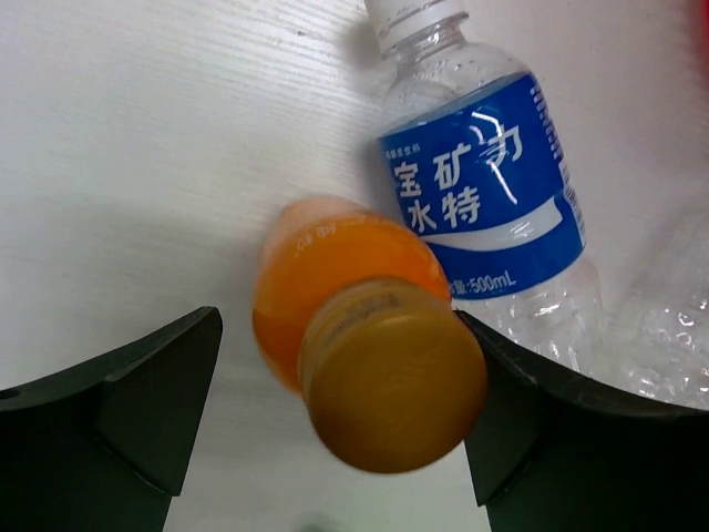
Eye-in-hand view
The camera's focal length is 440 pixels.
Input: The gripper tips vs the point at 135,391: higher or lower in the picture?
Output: The gripper tips are higher in the picture.
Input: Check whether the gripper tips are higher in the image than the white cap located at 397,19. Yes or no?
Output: No.
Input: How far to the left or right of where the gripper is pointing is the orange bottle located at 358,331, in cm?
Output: Estimate: 0.8 centimeters right.
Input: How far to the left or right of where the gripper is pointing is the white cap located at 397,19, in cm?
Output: Estimate: 2.3 centimeters right.
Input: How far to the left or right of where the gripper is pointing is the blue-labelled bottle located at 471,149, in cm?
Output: Estimate: 4.6 centimeters right.
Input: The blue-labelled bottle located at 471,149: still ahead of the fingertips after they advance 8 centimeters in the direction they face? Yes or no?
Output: No
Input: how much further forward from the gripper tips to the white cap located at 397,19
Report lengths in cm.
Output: 8.6 centimeters or so.
